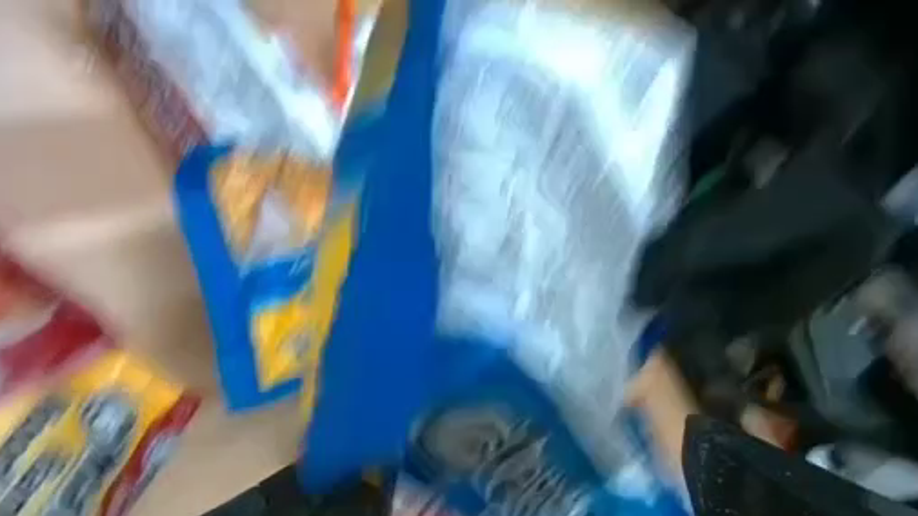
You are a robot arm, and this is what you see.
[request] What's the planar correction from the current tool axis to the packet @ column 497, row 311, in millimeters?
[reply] 8 mm to the left; 29 mm up.
